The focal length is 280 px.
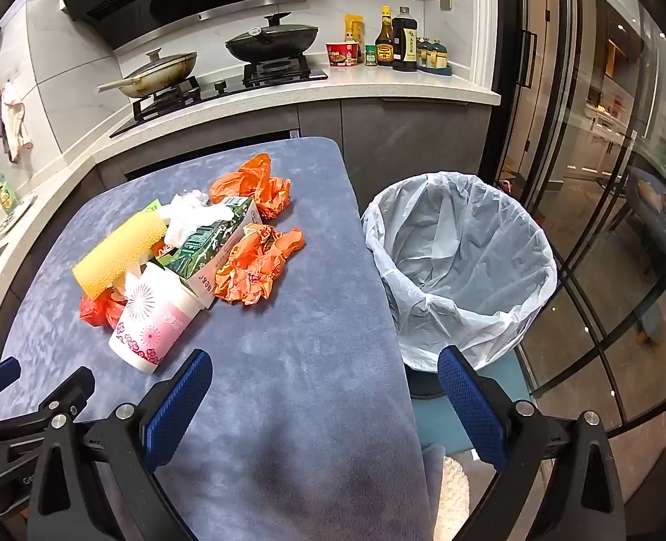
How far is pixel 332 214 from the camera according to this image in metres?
0.336

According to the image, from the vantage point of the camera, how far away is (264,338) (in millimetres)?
229

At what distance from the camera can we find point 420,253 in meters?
0.473

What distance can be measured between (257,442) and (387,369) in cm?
11.5

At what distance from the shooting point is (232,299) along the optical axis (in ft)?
0.769

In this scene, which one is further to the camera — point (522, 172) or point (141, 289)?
point (522, 172)

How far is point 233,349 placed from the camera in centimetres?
22.4

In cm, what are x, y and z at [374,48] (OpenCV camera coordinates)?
(17.1, -87.8, 83.2)

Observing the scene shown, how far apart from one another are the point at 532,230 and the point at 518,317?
0.544ft

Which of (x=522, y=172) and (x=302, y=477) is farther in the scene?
(x=522, y=172)

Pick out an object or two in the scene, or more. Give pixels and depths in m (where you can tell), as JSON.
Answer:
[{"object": "cup", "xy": [157, 320], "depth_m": 0.192}, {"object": "clear bag", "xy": [459, 259]}]

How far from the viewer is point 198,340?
230 mm

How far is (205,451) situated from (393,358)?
0.551ft

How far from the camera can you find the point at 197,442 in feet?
0.554

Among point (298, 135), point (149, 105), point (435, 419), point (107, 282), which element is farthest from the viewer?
point (149, 105)

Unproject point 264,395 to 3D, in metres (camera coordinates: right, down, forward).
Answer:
(-0.053, 0.097, 0.196)

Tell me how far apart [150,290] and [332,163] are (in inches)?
13.26

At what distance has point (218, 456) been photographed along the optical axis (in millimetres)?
162
